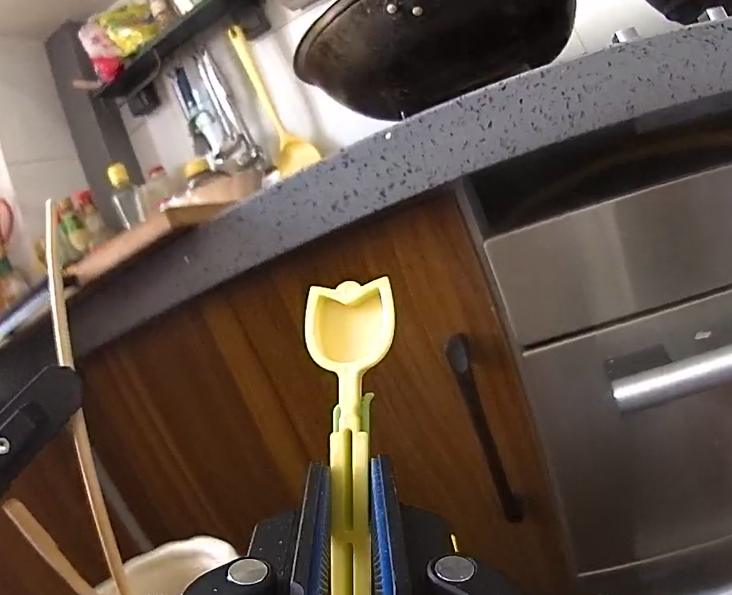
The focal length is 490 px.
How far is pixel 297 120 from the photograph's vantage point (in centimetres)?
89.7

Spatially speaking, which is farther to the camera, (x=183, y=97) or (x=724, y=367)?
(x=183, y=97)

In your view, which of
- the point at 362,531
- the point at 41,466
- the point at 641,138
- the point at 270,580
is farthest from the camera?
the point at 41,466

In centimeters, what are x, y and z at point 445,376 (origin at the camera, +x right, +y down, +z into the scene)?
(5.5, 5.4, 33.1)

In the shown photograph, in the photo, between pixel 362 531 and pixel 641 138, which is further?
pixel 641 138

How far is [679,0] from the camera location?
0.442 metres

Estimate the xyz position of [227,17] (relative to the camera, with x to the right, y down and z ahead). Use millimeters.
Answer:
(-262, -557, 829)

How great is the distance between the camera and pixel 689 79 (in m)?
0.211

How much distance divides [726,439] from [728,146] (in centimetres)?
20.6

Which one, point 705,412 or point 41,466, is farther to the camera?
point 41,466

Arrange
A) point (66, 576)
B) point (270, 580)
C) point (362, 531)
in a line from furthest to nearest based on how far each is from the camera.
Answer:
point (66, 576)
point (362, 531)
point (270, 580)

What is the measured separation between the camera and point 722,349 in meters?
0.235

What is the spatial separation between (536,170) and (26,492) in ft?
1.817

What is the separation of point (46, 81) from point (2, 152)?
0.263 m

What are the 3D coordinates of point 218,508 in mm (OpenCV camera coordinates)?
(-146, 205, 438)

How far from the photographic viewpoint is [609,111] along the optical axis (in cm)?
23.2

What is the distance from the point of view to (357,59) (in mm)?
463

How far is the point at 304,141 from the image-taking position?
882 mm

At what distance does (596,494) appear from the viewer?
31.7 cm

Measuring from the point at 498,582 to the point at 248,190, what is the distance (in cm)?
55.8

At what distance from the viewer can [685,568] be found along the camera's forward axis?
11.99 inches

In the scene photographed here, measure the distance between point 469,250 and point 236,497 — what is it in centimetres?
31.1

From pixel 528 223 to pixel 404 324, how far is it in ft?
0.350
